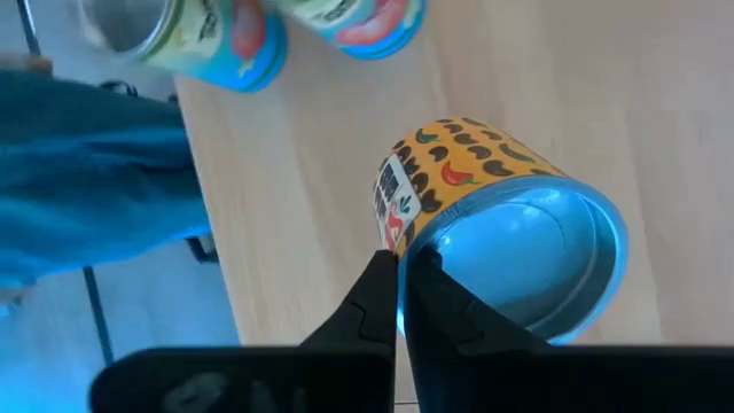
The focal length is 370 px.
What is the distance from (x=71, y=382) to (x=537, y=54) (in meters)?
2.349

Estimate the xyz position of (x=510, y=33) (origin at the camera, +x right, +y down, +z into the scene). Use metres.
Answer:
(0.098, -0.116, 0.249)

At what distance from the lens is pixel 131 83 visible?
143.8cm

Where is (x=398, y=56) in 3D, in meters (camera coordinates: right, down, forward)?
(0.019, -0.088, 0.219)

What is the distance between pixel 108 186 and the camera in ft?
2.354

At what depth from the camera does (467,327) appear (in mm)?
61

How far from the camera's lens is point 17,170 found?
607mm

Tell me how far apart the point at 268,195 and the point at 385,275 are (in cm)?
19.6

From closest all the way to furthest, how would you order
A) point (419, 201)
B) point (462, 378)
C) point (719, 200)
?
point (462, 378), point (419, 201), point (719, 200)

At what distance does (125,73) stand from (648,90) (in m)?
1.717

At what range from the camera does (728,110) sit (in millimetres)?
237

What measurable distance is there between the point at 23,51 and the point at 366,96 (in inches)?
80.18

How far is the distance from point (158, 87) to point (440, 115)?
1.491 metres

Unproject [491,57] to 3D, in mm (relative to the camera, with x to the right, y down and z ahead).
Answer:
(79, -93, 231)

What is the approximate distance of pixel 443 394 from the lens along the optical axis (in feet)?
0.228

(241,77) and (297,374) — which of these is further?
(241,77)

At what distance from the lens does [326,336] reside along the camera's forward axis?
0.190ft

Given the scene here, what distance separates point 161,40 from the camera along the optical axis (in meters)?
0.164

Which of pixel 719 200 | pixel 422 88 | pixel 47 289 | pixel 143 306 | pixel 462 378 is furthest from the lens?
pixel 47 289

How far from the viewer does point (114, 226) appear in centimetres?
72.4

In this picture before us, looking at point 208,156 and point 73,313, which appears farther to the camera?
point 73,313

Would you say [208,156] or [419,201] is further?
[208,156]

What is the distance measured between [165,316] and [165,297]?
8.3 cm
